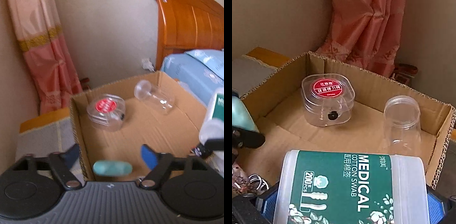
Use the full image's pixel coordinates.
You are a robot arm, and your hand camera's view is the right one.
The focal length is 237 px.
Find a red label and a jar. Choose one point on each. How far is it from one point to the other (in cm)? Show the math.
Red label: at (327, 88), depth ≈ 32.9 cm
Jar: at (401, 118), depth ≈ 32.5 cm
Offset across the image ≈ 11.2 cm
Depth offset = 32.9 - 32.5 = 0.4 cm
Total distance = sqrt(offset across the image^2 + depth offset^2) = sqrt(11.2^2 + 0.4^2) = 11.2 cm
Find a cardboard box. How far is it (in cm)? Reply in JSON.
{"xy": [444, 140], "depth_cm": 27.0}
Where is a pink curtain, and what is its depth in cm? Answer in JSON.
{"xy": [371, 4], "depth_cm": 63.6}
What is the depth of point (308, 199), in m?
0.105
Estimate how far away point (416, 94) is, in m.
0.321
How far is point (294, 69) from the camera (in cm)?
34.9
